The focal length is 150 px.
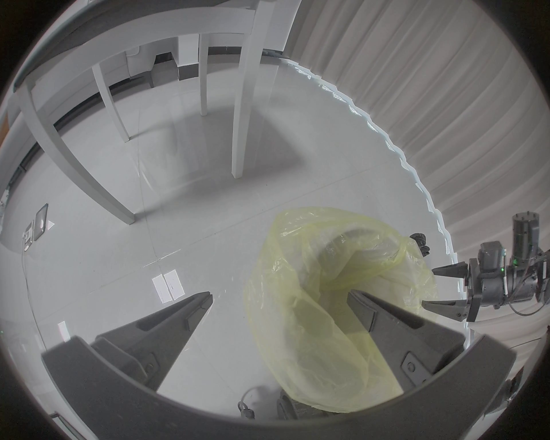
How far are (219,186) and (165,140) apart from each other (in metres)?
0.306

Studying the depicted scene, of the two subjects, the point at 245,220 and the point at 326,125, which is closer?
the point at 245,220

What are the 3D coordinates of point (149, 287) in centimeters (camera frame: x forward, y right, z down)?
(26.6, -29.5, 15.6)

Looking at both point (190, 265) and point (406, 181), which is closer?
point (190, 265)

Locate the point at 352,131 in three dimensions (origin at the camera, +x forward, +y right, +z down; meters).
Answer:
(0.770, 0.483, -0.554)

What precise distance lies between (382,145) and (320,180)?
2.596 feet

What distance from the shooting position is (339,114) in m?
0.836

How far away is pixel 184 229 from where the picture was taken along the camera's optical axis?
33.9 centimetres

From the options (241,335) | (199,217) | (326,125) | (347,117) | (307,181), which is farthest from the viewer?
(347,117)

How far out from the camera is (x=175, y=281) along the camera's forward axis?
290 millimetres

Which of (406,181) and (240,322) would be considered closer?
(240,322)

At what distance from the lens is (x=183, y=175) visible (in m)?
0.390

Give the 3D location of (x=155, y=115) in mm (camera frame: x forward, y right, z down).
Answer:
(451, -530, -469)

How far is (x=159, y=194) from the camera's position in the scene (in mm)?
350

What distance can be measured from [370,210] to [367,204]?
1.07 inches

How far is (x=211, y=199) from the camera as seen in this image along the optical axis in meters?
0.387

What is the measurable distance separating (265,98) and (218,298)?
36.39 inches

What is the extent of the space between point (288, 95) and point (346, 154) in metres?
0.542

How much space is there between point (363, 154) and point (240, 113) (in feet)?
2.363

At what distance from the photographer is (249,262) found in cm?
35.2

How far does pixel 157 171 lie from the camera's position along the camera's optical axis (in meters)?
0.372

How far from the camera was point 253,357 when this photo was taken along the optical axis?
269 mm

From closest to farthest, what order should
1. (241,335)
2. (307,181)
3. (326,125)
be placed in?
(241,335) → (307,181) → (326,125)
